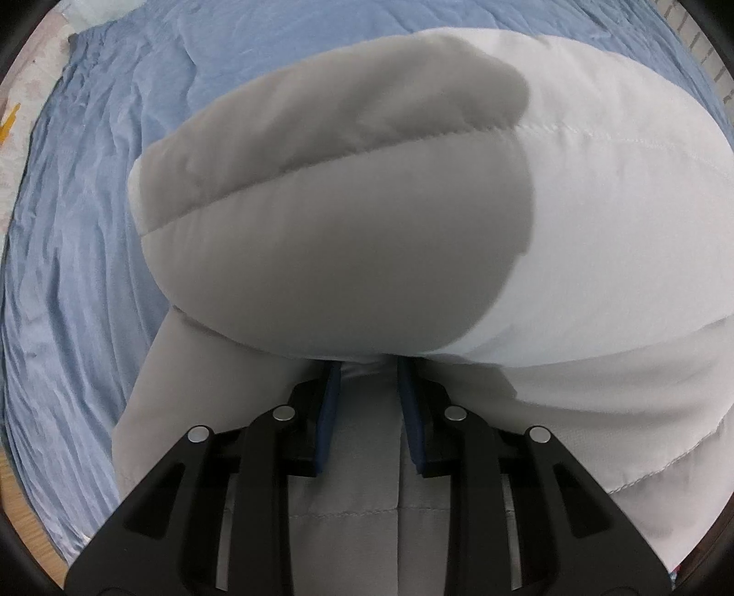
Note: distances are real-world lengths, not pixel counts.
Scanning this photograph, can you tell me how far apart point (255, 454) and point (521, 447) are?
70mm

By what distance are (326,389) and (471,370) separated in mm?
51

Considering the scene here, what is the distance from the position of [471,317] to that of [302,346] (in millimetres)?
51

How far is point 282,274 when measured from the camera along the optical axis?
2.83 inches

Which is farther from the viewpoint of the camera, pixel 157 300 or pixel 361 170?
pixel 157 300

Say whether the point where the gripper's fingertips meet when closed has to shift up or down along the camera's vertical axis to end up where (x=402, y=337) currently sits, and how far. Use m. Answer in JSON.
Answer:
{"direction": "up", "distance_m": 0.024}

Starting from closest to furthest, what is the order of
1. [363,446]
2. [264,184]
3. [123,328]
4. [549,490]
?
[549,490], [264,184], [363,446], [123,328]

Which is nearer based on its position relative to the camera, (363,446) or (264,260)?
(264,260)

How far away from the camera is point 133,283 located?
18.1cm

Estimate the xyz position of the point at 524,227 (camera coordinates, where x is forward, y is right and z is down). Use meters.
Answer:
(0.060, 0.039, -0.017)

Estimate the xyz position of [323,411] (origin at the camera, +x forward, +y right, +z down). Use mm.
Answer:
(77, -12, 33)

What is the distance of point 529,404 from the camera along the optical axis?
0.291 feet

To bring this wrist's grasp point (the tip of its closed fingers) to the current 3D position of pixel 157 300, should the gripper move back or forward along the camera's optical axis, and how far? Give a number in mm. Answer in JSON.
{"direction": "forward", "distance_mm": 52}

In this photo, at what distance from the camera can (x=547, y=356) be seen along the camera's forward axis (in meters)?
0.084

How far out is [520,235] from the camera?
0.061 meters

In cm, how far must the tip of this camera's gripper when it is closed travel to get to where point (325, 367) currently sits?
3.9

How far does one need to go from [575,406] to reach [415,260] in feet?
0.306

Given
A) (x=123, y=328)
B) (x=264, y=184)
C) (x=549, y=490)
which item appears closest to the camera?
(x=549, y=490)

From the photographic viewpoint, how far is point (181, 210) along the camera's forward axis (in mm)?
75

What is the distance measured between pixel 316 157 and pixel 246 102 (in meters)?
0.030

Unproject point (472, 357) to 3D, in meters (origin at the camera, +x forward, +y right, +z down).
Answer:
(0.088, 0.035, 0.020)

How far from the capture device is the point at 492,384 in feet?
0.303

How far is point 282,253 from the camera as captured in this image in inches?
2.74

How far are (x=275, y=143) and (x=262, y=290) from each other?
4.0 cm

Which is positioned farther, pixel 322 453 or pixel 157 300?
pixel 157 300

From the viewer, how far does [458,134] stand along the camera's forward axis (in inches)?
2.16

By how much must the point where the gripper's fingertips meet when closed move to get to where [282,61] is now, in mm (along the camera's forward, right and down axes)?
(70, -84, -272)
